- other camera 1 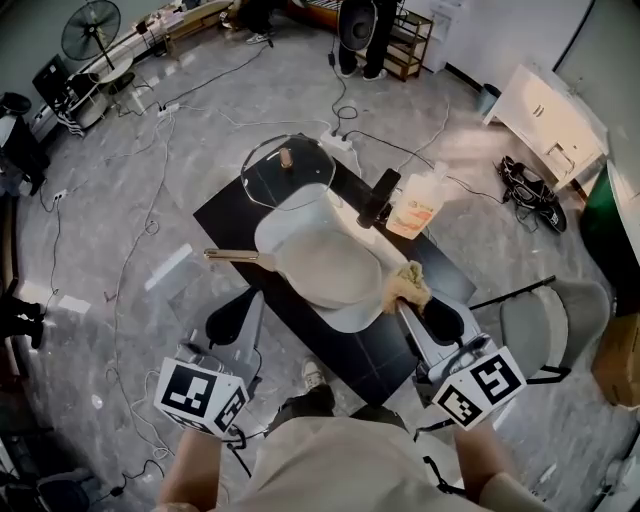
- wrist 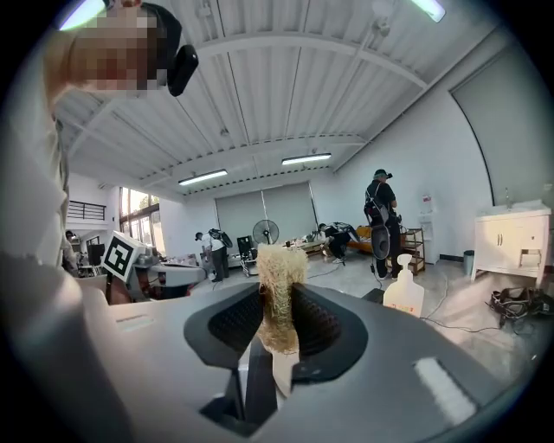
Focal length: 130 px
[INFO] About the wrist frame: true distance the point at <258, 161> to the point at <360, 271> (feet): 10.9
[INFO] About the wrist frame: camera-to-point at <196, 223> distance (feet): 13.2
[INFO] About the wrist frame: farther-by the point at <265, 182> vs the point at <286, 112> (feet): 8.5
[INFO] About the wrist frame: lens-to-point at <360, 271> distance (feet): 7.1
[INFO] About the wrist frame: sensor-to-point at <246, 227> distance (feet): 13.8
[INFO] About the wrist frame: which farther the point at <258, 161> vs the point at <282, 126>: point at <258, 161>
